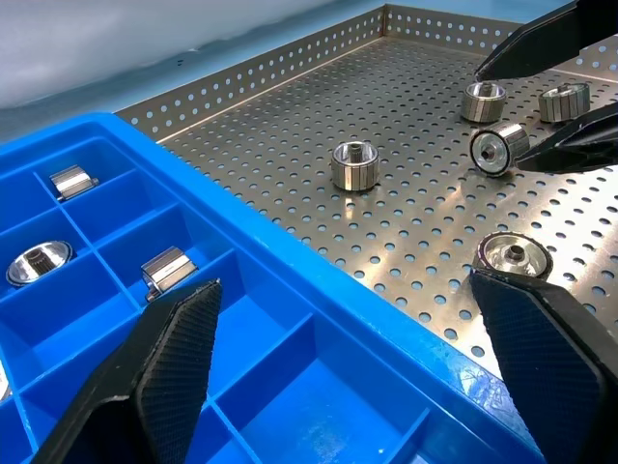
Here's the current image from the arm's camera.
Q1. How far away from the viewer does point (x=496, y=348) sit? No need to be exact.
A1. Maybe 9 centimetres.

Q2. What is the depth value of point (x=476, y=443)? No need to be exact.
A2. Maybe 12 centimetres.

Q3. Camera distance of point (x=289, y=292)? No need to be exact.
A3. 17 centimetres, roughly.

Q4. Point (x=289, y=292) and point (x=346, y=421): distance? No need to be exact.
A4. About 6 centimetres.

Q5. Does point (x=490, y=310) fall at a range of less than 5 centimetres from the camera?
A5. No

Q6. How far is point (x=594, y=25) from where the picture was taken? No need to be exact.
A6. Around 19 centimetres.

